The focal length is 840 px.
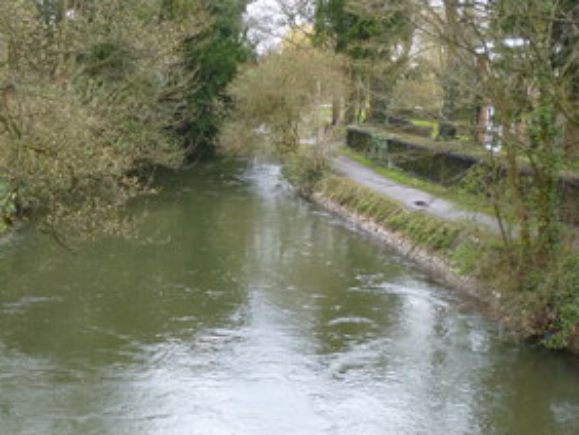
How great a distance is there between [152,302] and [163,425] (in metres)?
5.81

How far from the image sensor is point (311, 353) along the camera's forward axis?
13831 mm

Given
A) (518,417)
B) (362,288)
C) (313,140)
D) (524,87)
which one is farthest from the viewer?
(313,140)

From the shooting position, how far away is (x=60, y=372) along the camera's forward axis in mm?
12201

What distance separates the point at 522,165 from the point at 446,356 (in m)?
4.35

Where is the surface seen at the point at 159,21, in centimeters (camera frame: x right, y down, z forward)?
(-501, -753, 3171)

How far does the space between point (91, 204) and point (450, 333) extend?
8968 millimetres

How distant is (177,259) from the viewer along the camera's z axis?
2031 cm

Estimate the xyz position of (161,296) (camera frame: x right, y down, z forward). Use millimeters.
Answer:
(-2588, 1581, 16781)

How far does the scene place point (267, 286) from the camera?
59.9 ft

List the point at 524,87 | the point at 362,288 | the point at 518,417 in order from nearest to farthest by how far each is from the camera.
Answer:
the point at 518,417
the point at 524,87
the point at 362,288

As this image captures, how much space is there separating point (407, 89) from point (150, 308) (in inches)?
633

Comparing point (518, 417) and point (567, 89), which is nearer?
point (518, 417)

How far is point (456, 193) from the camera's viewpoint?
56.5 feet

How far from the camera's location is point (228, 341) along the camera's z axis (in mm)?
14223

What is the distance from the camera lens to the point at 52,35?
21875mm

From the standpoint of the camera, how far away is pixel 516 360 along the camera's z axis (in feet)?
46.2

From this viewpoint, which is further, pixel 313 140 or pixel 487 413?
pixel 313 140

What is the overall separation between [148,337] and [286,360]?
7.89ft

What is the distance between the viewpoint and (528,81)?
1507cm

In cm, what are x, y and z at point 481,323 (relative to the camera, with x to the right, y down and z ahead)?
(350, 193, 1596)

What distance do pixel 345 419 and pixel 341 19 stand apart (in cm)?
3085

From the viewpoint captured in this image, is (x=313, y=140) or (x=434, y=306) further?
(x=313, y=140)
